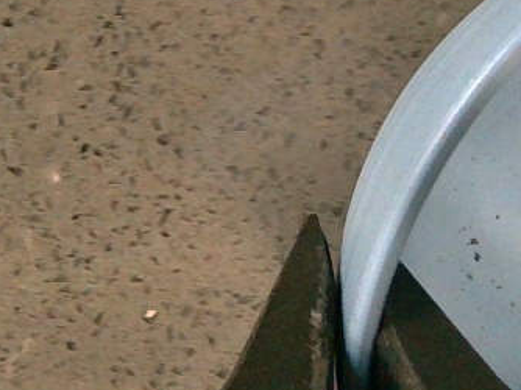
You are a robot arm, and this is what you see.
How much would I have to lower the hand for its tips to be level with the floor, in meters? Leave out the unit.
0.043
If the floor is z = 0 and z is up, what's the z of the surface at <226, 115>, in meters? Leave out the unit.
0.000
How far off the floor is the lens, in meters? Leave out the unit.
0.139
